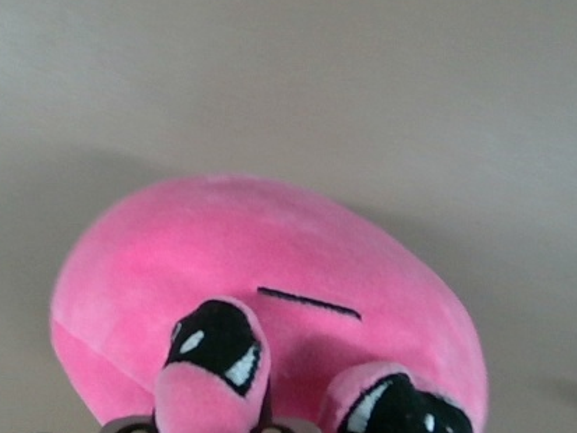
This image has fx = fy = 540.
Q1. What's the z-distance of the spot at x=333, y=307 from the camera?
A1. 188 mm

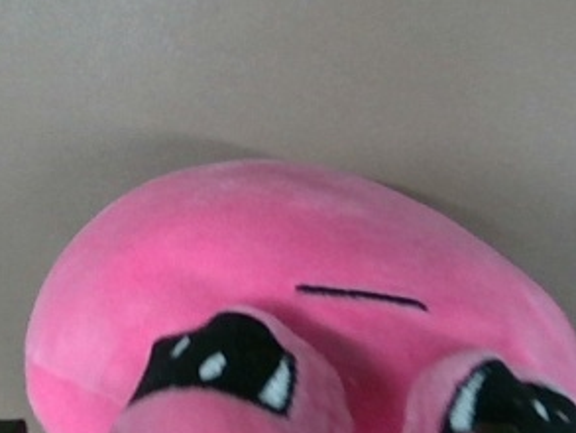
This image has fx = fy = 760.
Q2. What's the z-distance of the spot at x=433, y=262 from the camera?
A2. 200 mm

